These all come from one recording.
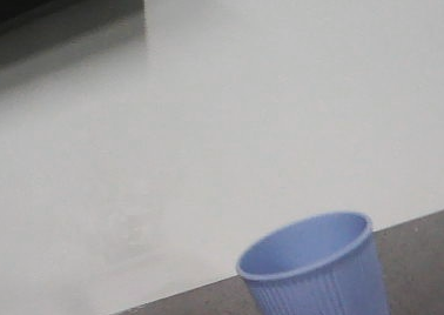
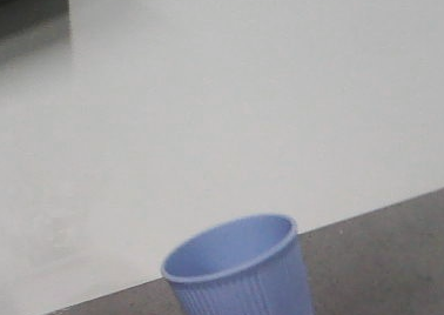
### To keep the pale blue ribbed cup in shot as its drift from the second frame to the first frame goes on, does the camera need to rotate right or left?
right

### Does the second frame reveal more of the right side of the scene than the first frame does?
yes

